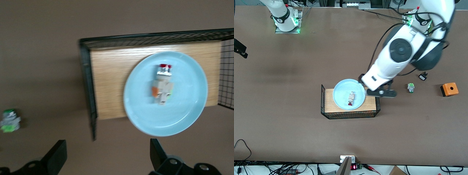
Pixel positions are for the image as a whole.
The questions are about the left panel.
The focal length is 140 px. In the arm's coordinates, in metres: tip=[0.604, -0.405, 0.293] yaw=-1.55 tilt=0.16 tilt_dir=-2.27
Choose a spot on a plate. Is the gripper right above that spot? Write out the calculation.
Plate: pixel (182, 113)
Spot straight below the gripper: (105, 105)
Gap right in the picture ≈ 0.182 m
Gap up in the picture ≈ -0.031 m
Picture right, in the arm's axes = (cos(yaw), sin(yaw)) = (cos(-1.55), sin(-1.55)) = (0.021, -1.000)
Picture up, in the arm's axes = (-sin(yaw), cos(yaw)) = (1.000, 0.021)
Move = gap right × picture right + gap up × picture up = 0.182 × (0.021, -1.000) + (-0.031) × (1.000, 0.021) = (-0.027, -0.183) m
Goal = tip + move = (0.604, -0.405) + (-0.027, -0.183) = (0.577, -0.588) m
Distance to move = √((-0.027)² + (-0.183)²) = 0.185 m
Lined up (within 0.02 m)? 0.185 ≥ 0.02, so no
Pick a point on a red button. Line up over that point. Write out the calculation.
Red button: pixel (165, 66)
Spot straight below the gripper: (105, 105)
Gap right in the picture ≈ 0.131 m
Gap up in the picture ≈ 0.081 m
Picture right, in the arm's axes = (cos(yaw), sin(yaw)) = (cos(-1.55), sin(-1.55)) = (0.021, -1.000)
Picture up, in the arm's axes = (-sin(yaw), cos(yaw)) = (1.000, 0.021)
Move = gap right × picture right + gap up × picture up = 0.131 × (0.021, -1.000) + 0.081 × (1.000, 0.021) = (0.084, -0.129) m
Goal = tip + move = (0.604, -0.405) + (0.084, -0.129) = (0.688, -0.534) m
Distance to move = √(0.084² + (-0.129)²) = 0.154 m
Already lined up (within 0.02 m)? 0.154 ≥ 0.02, so no
